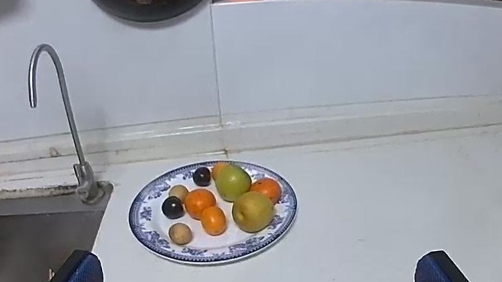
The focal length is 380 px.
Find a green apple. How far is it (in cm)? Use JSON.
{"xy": [251, 209], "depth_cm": 44.2}
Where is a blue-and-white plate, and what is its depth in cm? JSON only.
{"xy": [147, 223], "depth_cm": 47.2}
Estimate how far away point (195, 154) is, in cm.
65.1
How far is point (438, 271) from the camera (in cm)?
9.5
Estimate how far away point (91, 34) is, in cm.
55.0
